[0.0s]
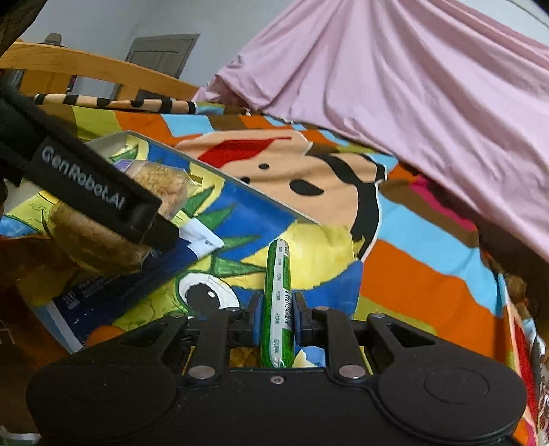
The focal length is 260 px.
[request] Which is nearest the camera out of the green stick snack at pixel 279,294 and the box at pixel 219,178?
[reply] The green stick snack sits closer.
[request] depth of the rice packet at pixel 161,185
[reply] About 166 mm from the camera.
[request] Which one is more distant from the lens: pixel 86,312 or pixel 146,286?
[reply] Probably pixel 146,286.
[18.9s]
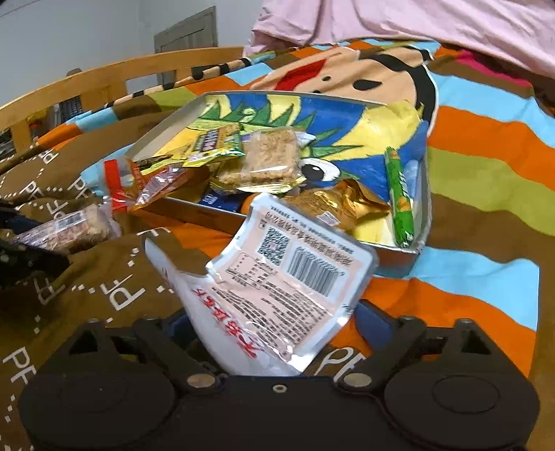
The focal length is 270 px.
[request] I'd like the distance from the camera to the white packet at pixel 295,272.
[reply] About 147 mm from the camera.
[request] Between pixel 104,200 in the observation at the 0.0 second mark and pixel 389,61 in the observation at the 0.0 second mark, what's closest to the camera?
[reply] The closer one is pixel 104,200 in the observation at the 0.0 second mark.
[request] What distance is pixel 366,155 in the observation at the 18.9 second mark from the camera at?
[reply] 293 mm.
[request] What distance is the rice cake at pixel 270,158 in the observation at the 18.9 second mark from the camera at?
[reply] About 245 mm.
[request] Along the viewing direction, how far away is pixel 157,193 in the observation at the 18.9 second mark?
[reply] About 222 mm.
